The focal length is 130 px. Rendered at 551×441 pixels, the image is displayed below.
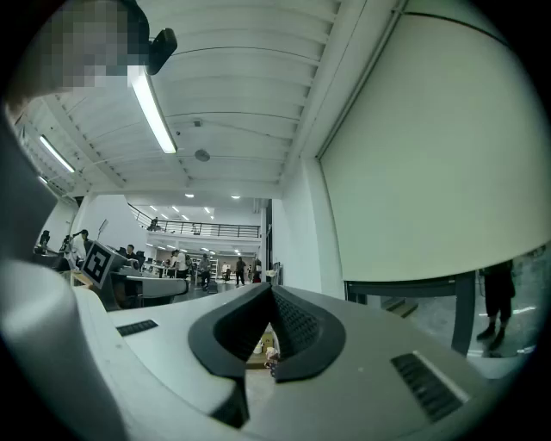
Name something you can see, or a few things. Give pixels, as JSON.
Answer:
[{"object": "blind", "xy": [439, 163]}]

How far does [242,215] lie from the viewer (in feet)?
13.207

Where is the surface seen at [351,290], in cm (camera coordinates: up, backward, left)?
(-61.2, -91.8, -68.0)

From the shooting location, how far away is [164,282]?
0.157m

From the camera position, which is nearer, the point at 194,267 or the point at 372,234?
the point at 372,234

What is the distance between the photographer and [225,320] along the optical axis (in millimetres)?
58

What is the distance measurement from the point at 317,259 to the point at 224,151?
1.777 m

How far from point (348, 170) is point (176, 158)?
2.286 meters

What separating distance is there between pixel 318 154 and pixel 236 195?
1.502m

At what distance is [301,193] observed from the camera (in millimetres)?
1457

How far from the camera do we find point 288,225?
189.0 centimetres

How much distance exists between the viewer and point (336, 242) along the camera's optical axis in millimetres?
1078

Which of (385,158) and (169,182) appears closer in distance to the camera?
(385,158)

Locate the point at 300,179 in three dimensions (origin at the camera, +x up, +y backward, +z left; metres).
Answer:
(0.471, -1.506, -0.342)

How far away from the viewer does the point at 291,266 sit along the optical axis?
1.689 m

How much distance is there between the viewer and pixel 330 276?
964 millimetres

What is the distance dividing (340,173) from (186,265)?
4319 mm

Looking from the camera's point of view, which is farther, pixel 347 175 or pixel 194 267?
pixel 194 267
